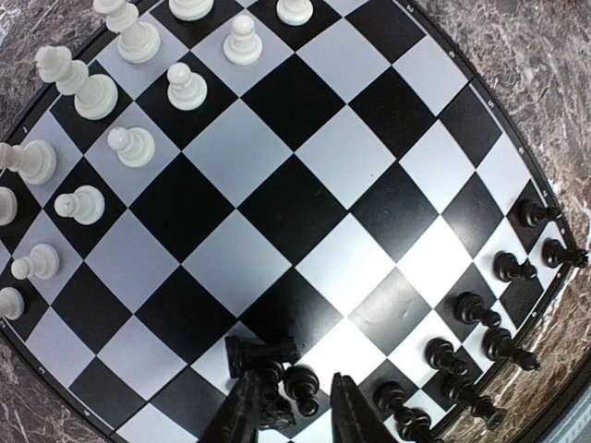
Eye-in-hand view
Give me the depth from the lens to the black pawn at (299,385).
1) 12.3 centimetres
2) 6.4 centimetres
1
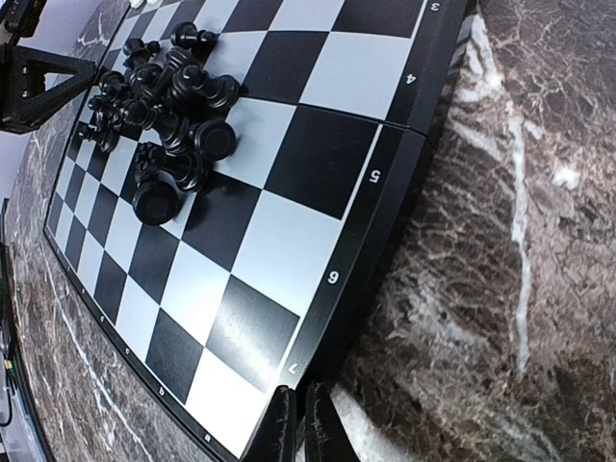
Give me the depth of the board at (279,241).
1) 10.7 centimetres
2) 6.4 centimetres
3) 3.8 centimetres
1
